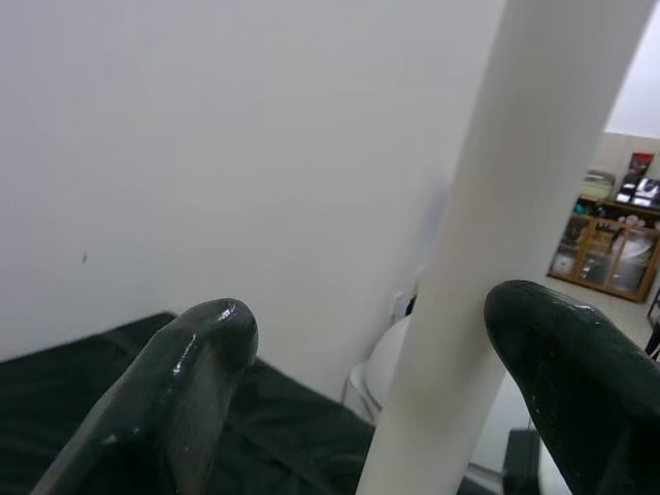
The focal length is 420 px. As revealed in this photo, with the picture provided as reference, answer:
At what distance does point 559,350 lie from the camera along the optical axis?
74 mm

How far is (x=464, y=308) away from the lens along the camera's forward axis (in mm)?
104

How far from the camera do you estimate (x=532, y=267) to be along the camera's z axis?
10.1cm

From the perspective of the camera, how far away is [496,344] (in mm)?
94

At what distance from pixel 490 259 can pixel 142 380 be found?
78 millimetres

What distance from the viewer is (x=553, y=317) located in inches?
3.12

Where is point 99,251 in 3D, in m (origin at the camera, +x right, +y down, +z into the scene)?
(-0.279, 0.004, 0.505)

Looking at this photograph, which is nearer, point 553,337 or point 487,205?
point 553,337

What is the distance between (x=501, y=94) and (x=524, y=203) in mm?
25

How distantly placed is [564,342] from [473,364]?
35 mm

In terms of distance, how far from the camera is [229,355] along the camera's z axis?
8.6 centimetres

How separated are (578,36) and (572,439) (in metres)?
0.076

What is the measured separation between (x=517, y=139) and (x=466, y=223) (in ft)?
0.072

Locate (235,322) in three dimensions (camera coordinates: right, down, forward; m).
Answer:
(-0.020, 0.016, 0.088)

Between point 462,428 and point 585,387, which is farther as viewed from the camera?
point 462,428

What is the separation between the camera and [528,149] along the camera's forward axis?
91 mm

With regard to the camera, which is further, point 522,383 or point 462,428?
point 462,428

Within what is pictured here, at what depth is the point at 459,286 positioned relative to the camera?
0.340 ft

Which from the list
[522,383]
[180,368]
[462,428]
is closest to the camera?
[180,368]

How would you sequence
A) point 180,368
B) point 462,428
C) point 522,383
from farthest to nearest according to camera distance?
point 462,428
point 522,383
point 180,368

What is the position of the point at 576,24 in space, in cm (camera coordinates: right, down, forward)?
(4.9, -4.5, 8.3)

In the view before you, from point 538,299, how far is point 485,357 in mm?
27

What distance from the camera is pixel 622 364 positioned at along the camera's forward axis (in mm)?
64
